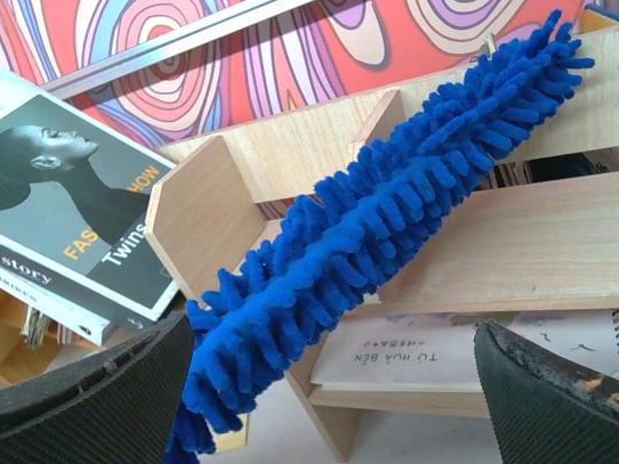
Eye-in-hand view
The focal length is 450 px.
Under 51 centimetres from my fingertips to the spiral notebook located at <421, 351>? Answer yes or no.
Yes
